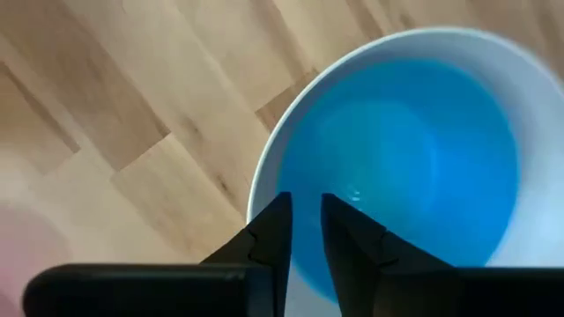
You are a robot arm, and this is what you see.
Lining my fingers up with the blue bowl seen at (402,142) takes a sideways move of 5.9 cm right.
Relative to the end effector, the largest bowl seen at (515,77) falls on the right.
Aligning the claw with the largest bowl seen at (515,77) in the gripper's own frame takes 9.3 cm right and 4.7 cm up.
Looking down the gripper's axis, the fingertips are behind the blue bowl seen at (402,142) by 6.5 cm.
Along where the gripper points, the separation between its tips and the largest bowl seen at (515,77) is 3.4 cm.
